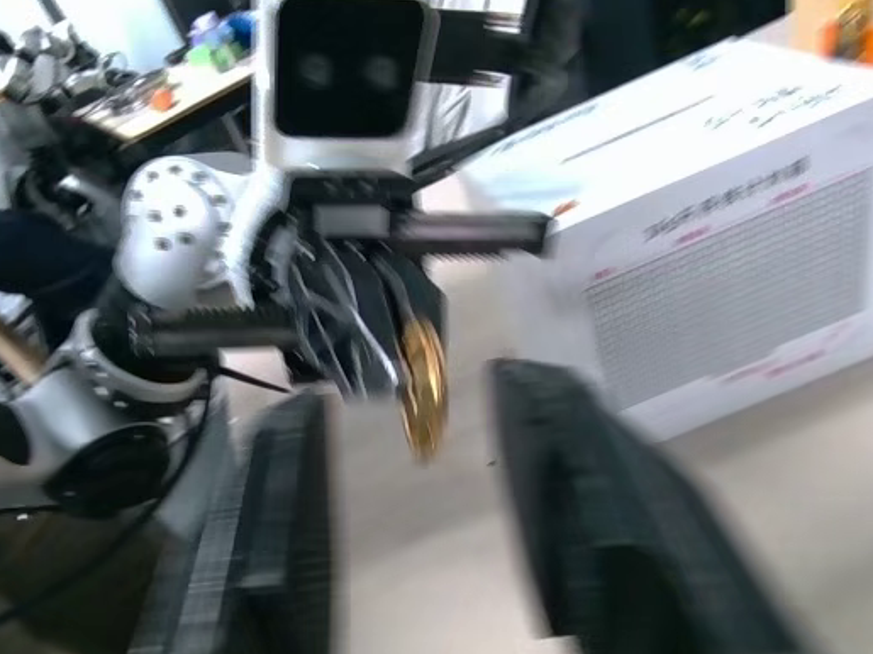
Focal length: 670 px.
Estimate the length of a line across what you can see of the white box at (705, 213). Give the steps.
True size ≈ 18.3 cm
Opposite edges: (650, 74), (778, 394)
Size in the image = sqrt((778 - 650)^2 + (394 - 74)^2) = 345 px
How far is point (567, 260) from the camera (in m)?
0.28
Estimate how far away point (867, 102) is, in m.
0.26
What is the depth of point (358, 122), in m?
0.19
